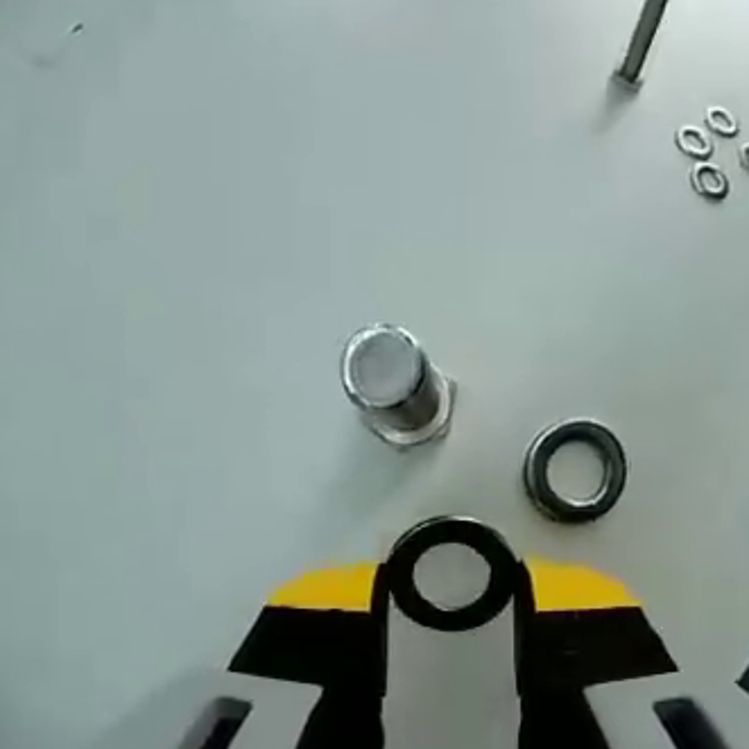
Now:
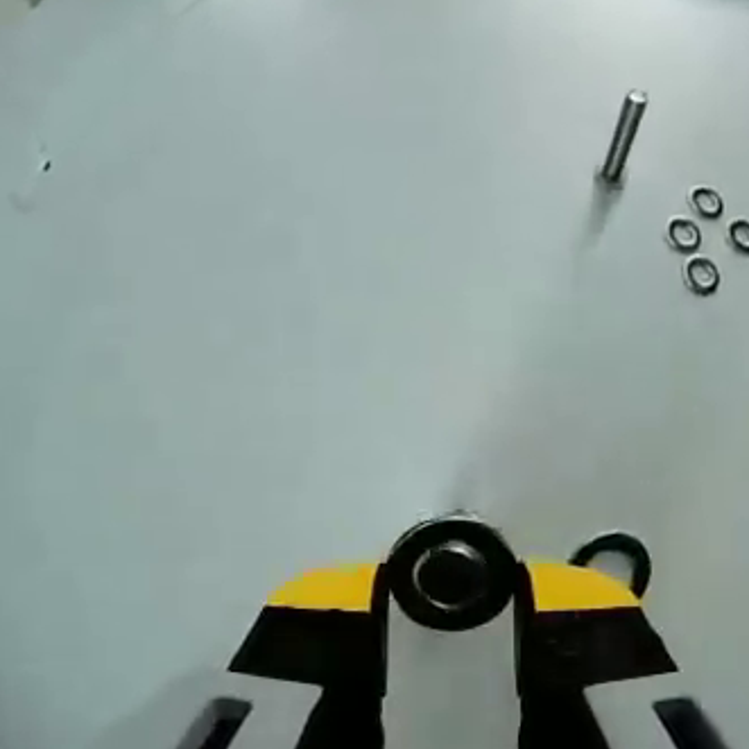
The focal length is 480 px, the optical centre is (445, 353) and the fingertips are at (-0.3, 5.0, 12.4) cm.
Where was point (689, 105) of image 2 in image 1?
[716, 47]
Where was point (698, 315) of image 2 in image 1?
[704, 221]
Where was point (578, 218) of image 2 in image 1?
[588, 108]
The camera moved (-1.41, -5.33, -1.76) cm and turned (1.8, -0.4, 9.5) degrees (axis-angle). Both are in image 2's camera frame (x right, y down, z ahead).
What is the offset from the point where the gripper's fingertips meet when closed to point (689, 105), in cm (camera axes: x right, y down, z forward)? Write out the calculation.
Match in image 1: (716, 47)
Lens distortion: too large to triangulate
Depth by eye: about 23.2 cm
Right of the camera: about 14.6 cm
Down from the camera: about -14.8 cm
Offset = (right, down, depth) - fingertips = (14.6, -14.8, 23.2) - (-0.3, 5.0, 12.4) = (14.9, -19.8, 10.8) cm
Between the fingers? no
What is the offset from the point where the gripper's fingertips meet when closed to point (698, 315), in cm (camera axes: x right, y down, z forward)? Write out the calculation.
Match in image 1: (704, 221)
Lens distortion: too large to triangulate
Depth by eye: about 20.0 cm
Right of the camera: about 11.7 cm
Down from the camera: about -1.7 cm
Offset = (right, down, depth) - fingertips = (11.7, -1.7, 20.0) - (-0.3, 5.0, 12.4) = (12.0, -6.7, 7.6) cm
Between the fingers? no
